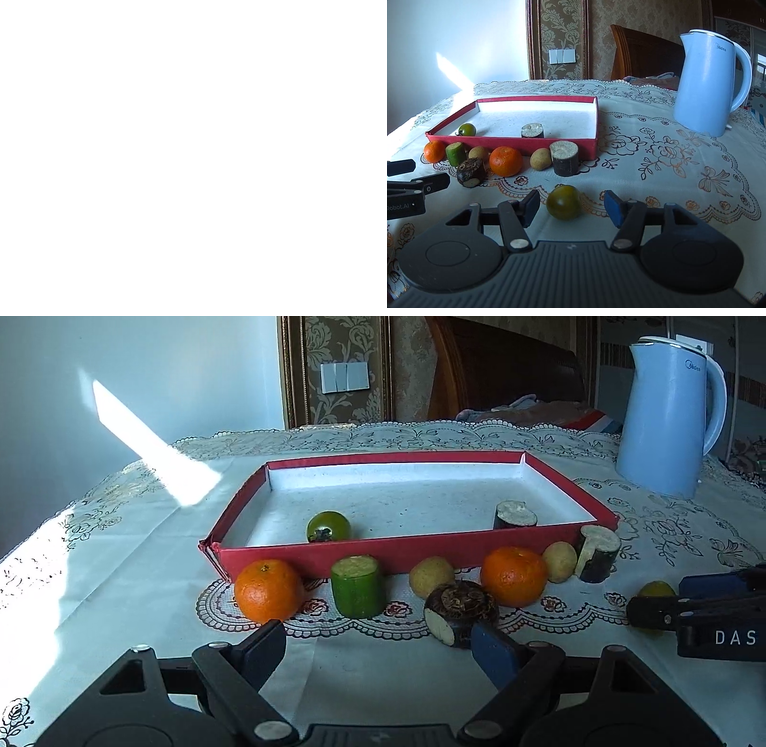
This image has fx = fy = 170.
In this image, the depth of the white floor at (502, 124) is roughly 35 cm.
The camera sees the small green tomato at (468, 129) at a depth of 28 cm.
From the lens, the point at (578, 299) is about 3 cm away.
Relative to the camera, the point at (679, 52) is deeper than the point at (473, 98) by 89 cm.
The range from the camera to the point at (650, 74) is 128 cm.
